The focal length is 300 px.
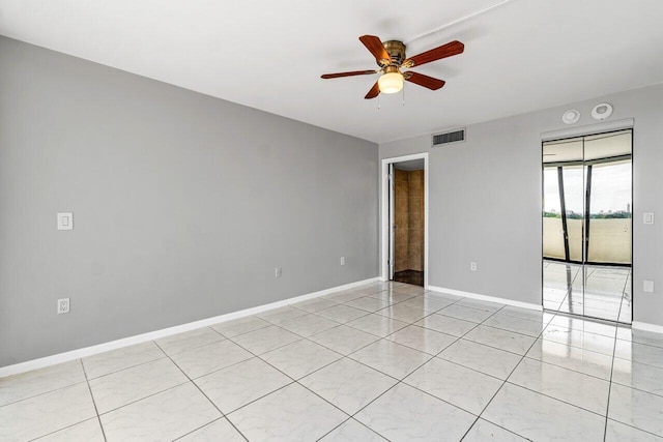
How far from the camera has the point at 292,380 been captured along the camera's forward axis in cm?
230

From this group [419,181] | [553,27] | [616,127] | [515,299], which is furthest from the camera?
[419,181]

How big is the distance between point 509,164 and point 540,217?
0.82 meters

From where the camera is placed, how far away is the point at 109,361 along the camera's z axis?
8.49 ft

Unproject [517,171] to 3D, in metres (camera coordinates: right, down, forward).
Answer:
(2.50, -0.67, 4.08)

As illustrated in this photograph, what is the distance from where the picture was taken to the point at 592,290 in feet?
11.9

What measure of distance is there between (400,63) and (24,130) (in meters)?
3.01

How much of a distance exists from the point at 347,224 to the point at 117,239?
10.5 ft

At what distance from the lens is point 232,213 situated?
3.64m

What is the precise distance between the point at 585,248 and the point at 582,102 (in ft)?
5.70

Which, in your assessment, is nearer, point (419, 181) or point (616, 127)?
point (616, 127)

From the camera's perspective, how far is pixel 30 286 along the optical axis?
2438mm

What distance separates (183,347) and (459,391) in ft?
7.92

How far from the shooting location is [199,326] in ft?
11.0

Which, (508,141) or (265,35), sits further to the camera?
(508,141)

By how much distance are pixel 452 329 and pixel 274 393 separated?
2.06 m

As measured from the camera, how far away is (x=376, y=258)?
18.5ft

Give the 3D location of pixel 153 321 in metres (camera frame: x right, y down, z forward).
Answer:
(-1.78, 1.01, 3.05)

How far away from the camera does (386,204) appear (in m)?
5.61

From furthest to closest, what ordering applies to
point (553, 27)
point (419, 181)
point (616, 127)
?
point (419, 181) > point (616, 127) > point (553, 27)

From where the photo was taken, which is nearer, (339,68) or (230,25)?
(230,25)

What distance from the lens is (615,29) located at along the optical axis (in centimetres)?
222

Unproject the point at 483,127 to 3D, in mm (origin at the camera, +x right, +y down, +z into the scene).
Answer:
(2177, -1337, 4355)
